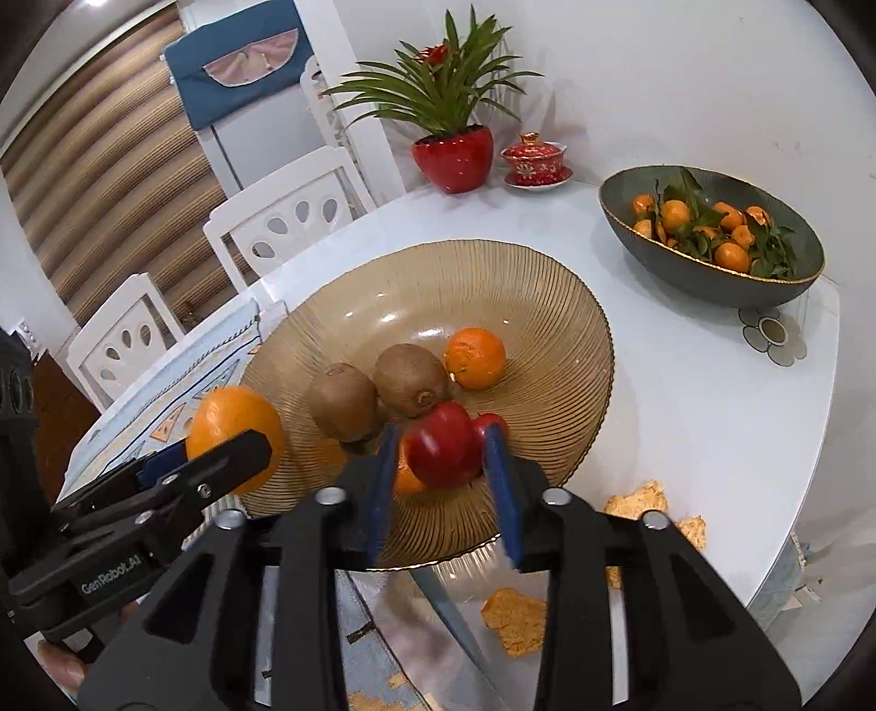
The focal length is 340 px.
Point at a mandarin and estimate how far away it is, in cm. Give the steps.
Pixel: (475, 357)
Endpoints: (475, 327), (475, 391)
Size in the image = 391 - 327 = 64 px
Real size ≈ 4.6 cm
Distance = focal length · real size / size in the image = 340 · 4.6 / 64 = 24.4 cm
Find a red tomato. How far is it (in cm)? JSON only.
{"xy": [441, 452], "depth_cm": 17.7}
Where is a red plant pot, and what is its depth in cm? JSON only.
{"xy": [453, 159], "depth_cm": 52.4}
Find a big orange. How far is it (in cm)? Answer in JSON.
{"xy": [230, 421], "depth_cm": 12.8}
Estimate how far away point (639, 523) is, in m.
0.064
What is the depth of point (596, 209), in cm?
42.8
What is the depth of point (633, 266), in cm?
31.9
